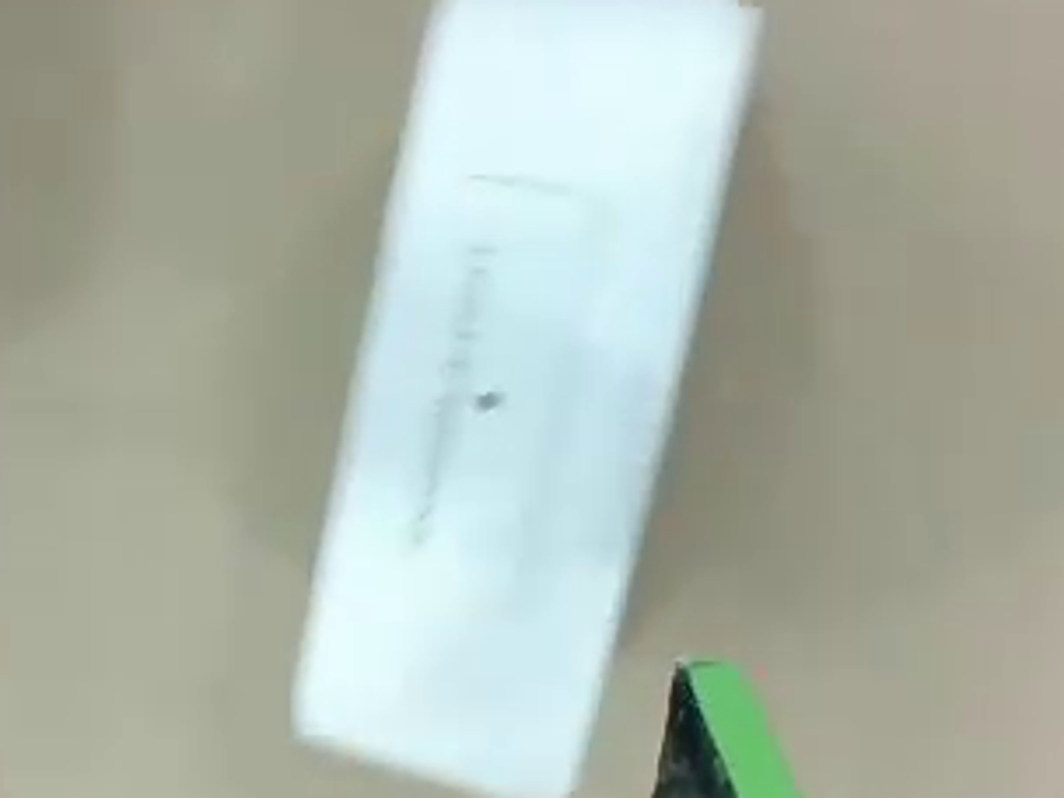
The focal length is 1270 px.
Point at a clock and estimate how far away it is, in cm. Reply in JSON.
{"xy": [523, 379], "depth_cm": 18.3}
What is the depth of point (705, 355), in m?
0.256
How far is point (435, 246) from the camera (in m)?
0.183
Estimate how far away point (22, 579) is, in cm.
28.7
